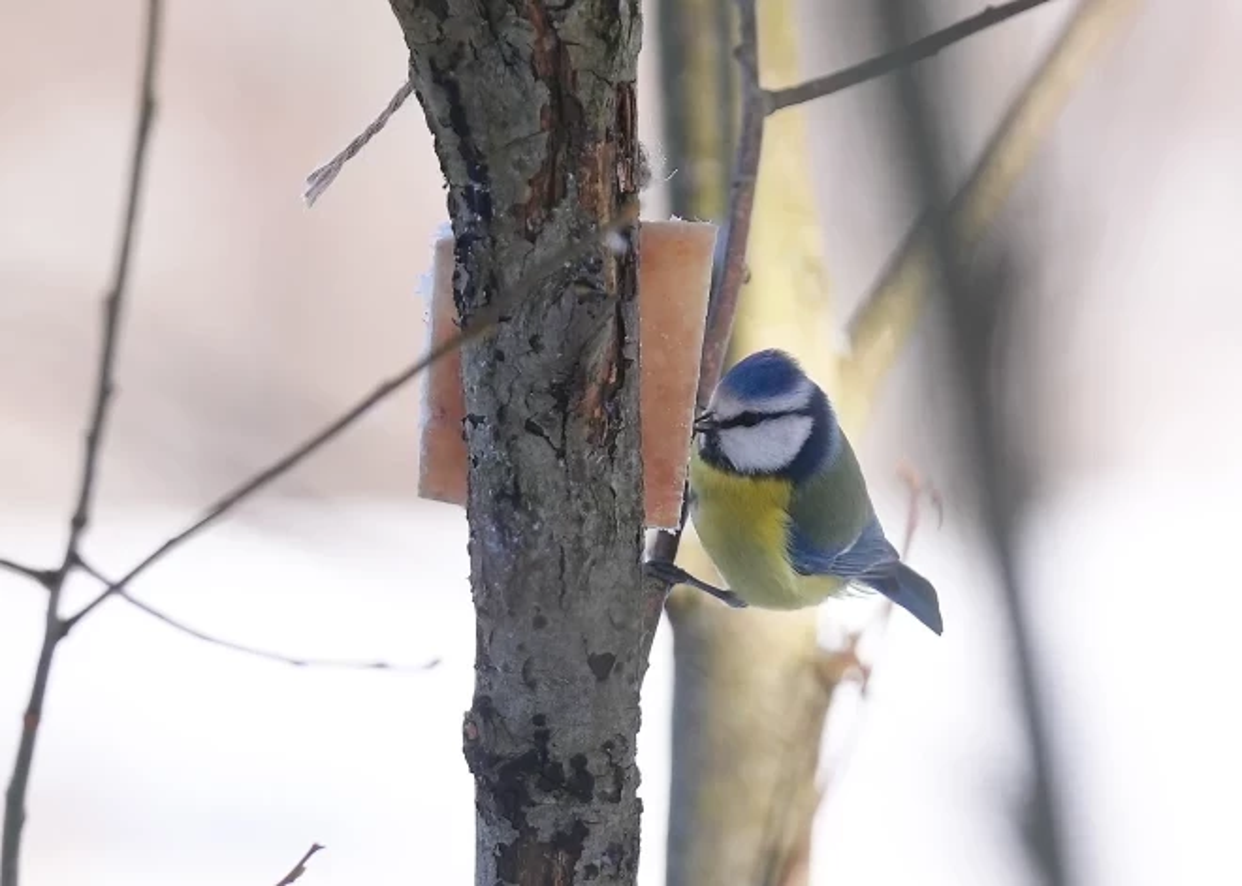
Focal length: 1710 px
How far is the pale beige feed block @ (x=655, y=363) away from the thin twig @ (x=364, y=405)? Measure in cm. A rough figure will do. Answer: 19
How far is the spot at (x=593, y=172) away from the spot at (x=994, y=454)? Measure in cm. A rough figure will do. Answer: 27
How far is the spot at (x=787, y=602) away from the spot at (x=806, y=508)? Measure in cm. A rough figure will do. Answer: 6
Where along the depth axis is the thin twig @ (x=364, y=405), counting from the camera? Measure in cm. A rough figure will do. Answer: 45
Estimate how far from the lens the pale beige feed block is. Measure in cm. A rough figure will do. Answer: 62
